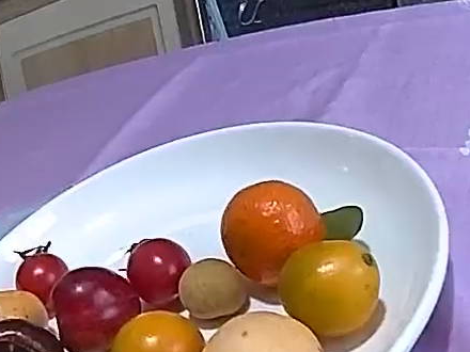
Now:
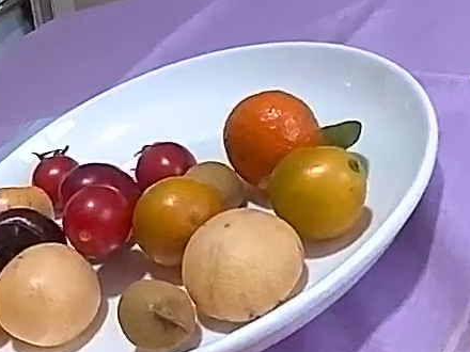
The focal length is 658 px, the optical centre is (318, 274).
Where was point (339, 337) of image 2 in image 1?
out of view
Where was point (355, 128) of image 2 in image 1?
[356, 214]
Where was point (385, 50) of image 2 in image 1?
[372, 127]
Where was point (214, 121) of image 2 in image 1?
[203, 214]
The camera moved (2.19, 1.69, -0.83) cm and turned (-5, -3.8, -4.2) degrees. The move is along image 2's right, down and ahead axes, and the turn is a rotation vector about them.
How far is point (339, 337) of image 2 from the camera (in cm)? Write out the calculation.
Same point in image 1: out of view, so can't triangulate
Depth by eye ≈ 24.3 cm
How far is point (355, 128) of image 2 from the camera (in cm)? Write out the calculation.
Same point in image 1: (356, 214)
Lens distortion: small
With the camera's turn undone = (356, 214) rotated by (5, 3.8, 4.2) degrees = (407, 160)
Parallax in x = 407 - 355 = 52 px
Pixels from centre = 407 - 318 = 89 px
Depth = (focal length * move right - pixels from centre * move ahead) / parallax = (658 * 2.19 - 89 * (-0.83)) / 52 = (1441.02 - (-73.87)) / 52 = 1514.89 / 52 = 29.1 cm
